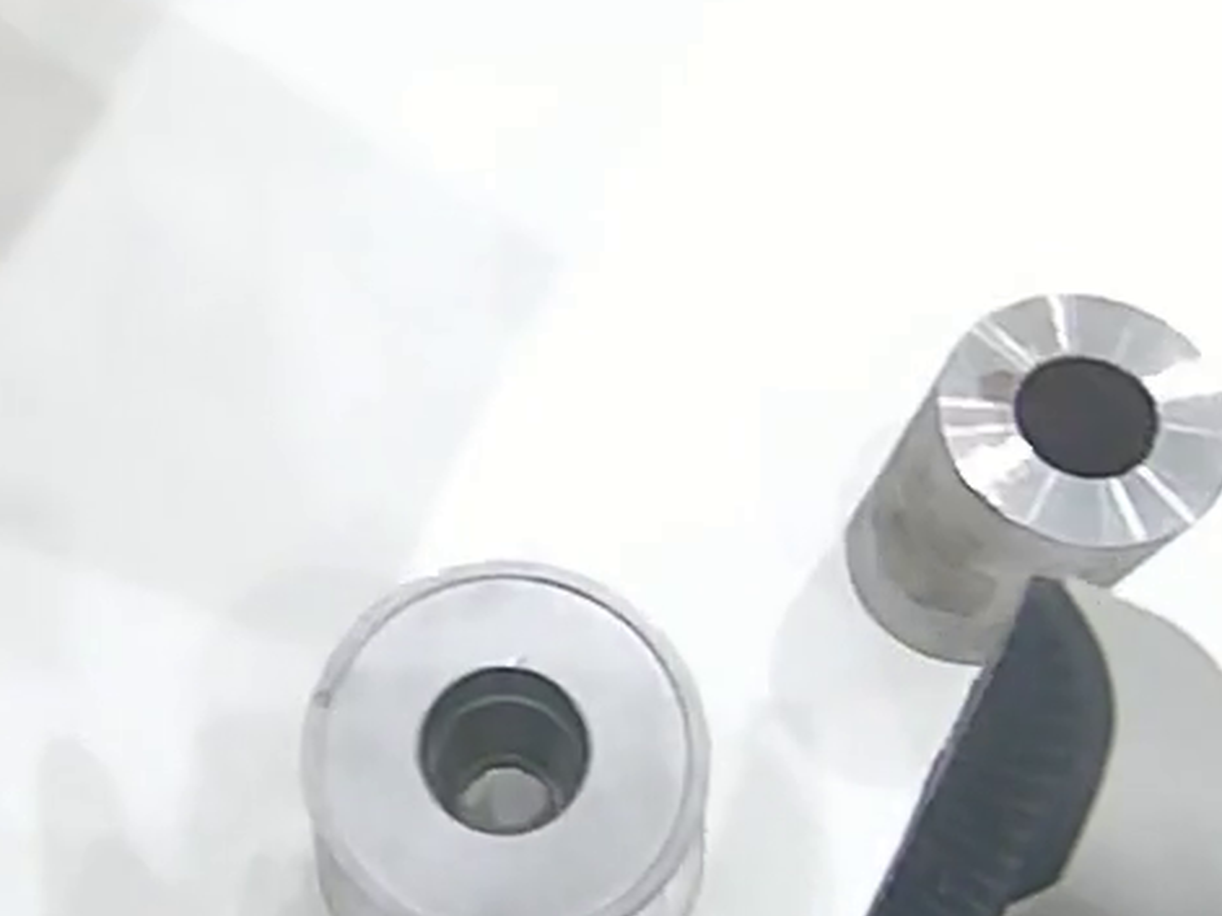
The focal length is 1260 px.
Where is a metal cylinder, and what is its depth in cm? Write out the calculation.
Location: (1070, 442)
Edge pixels: (860, 591), (1192, 345)
Apparent size = √((1192 - 860)² + (591 - 345)²) = 413 px
Actual size ≈ 6.0 cm
Depth = focal length · actual size / apparent size = 1260 · 6.0 / 413 = 18.3 cm
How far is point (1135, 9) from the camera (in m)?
0.25
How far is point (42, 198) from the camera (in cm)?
25.9
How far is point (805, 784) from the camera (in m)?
0.20
